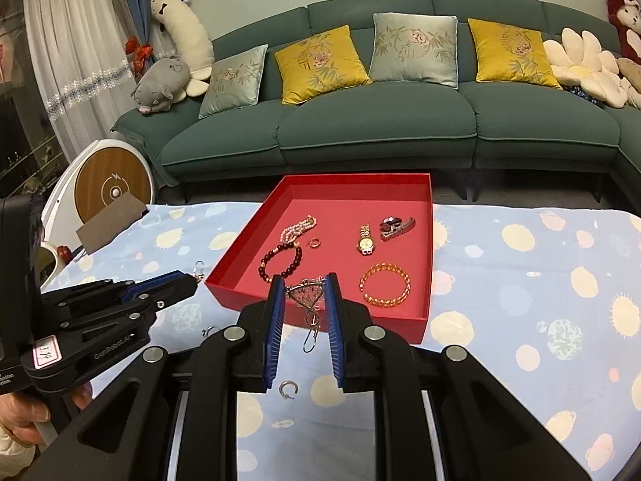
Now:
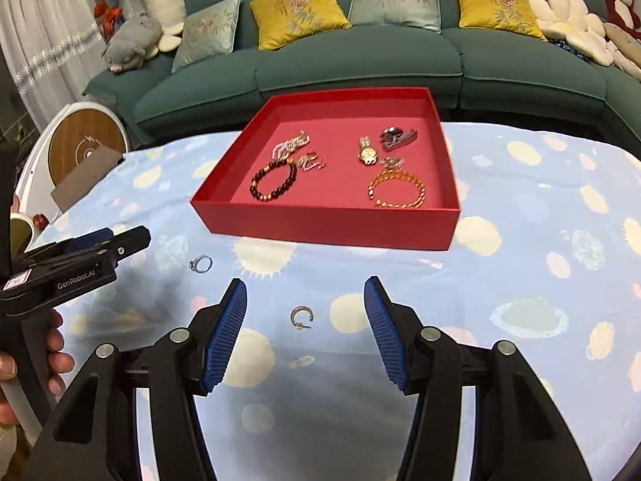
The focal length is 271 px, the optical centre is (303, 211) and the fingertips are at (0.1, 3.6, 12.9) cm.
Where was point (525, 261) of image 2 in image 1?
[494, 354]
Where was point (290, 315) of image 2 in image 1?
[279, 386]
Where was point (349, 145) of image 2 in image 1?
[351, 231]
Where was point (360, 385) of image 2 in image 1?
[329, 448]
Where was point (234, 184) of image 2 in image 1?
[245, 263]
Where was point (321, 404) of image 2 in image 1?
[296, 458]
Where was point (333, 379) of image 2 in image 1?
[308, 440]
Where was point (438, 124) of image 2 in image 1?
[432, 216]
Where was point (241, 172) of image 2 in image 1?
[253, 251]
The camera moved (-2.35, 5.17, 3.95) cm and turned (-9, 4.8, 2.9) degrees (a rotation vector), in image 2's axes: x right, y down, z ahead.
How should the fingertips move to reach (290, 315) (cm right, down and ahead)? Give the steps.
Same point in image 1: (279, 386)
Lens distortion: significant, but it mostly cancels in the depth
Without the rotation = (279, 386) rotated by (9, -4.8, -2.9) degrees = (266, 334)
Disparity in x = 266 − 290 = -24 px
Pixels from centre = 266 − 303 = -37 px
Depth = (focal length × move right − pixels from centre × move ahead) ÷ disparity = (271 × (-2.35) − (-37) × 3.95) ÷ (-24) = (-636.85 − (-146.15)) ÷ (-24) = -490.7 ÷ (-24) = 20.4 cm
Right of the camera ≈ -1.0 cm
Down from the camera ≈ 8.3 cm
Offset = (right, down, depth) − fingertips = (-1.0, 8.3, 20.4) − (0.1, 3.6, 12.9) = (-1.1, 4.7, 7.5) cm
Between the fingers? no
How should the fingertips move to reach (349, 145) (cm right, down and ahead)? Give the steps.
Same point in image 1: (351, 231)
Lens distortion: too large to triangulate
Depth by eye ≈ 34.2 cm
Right of the camera ≈ 5.9 cm
Down from the camera ≈ -8.7 cm
Offset = (right, down, depth) − fingertips = (5.9, -8.7, 34.2) − (0.1, 3.6, 12.9) = (5.8, -12.3, 21.3) cm
Between the fingers? no
